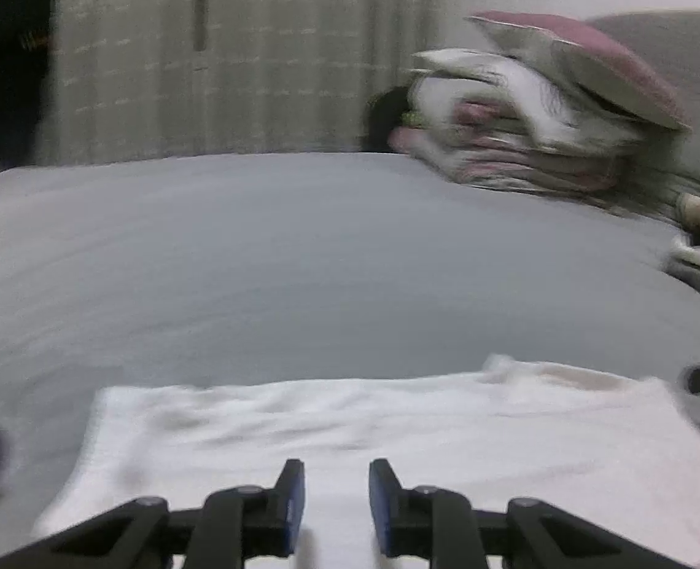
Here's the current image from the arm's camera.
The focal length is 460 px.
the white garment @ (x=401, y=431) distance to camera: 23 cm
farther-by the surface at (x=39, y=128) vs the surface at (x=252, y=366): 167 cm
3D dist the white garment @ (x=401, y=431) to the grey bed @ (x=277, y=266): 28 cm
farther from camera (the grey bed @ (x=277, y=266) vs the surface at (x=616, y=203)): the surface at (x=616, y=203)
viewer distance to the surface at (x=570, y=288): 48 cm
depth separation the surface at (x=11, y=450) to the surface at (x=490, y=174): 89 cm
